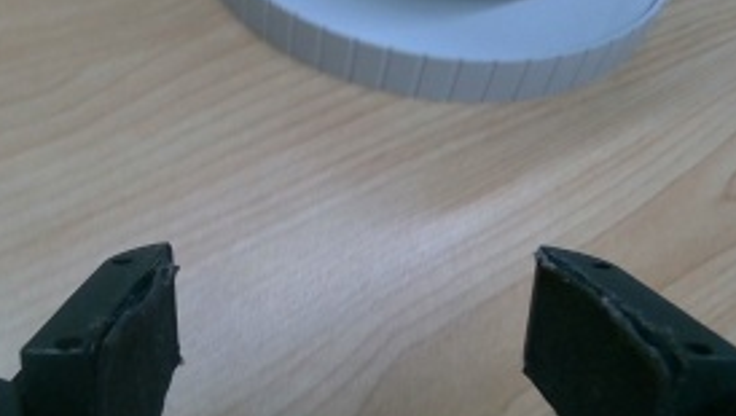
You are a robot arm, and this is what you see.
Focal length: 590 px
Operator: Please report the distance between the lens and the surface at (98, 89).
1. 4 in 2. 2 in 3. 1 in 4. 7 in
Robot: 4
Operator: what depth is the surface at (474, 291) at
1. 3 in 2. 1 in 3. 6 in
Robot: 3
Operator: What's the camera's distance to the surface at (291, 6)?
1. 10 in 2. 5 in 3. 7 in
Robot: 3
